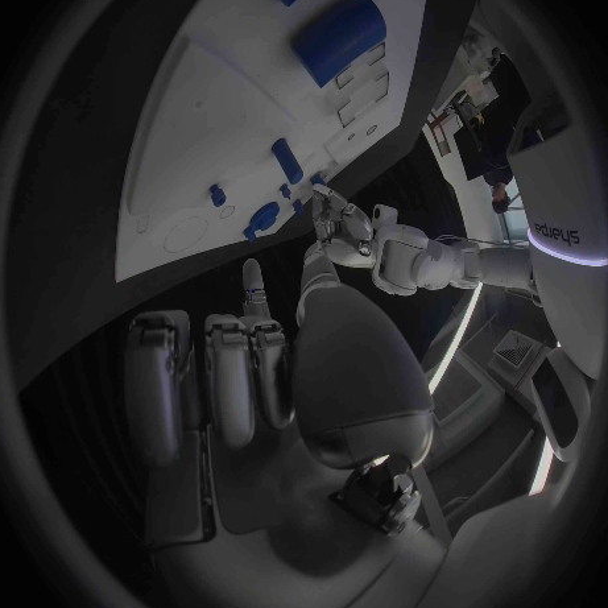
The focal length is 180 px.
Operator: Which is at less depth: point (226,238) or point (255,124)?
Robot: Point (255,124)
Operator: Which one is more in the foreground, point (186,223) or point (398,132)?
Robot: Point (186,223)
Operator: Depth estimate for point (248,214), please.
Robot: 27.5 cm
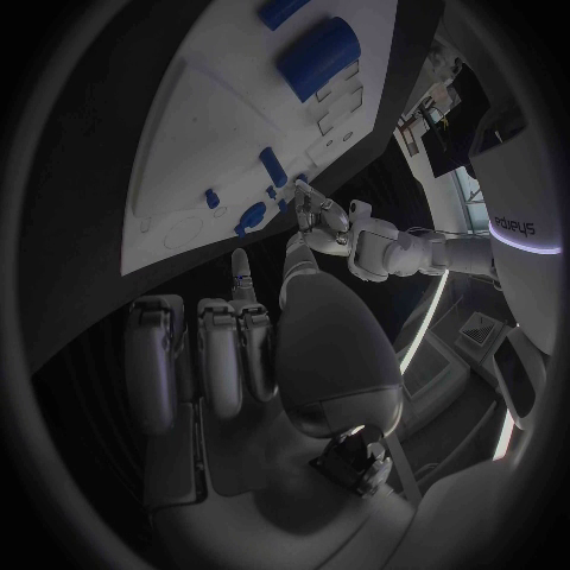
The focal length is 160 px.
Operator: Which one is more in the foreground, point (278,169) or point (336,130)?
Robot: Point (278,169)
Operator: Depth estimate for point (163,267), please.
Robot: 24.6 cm
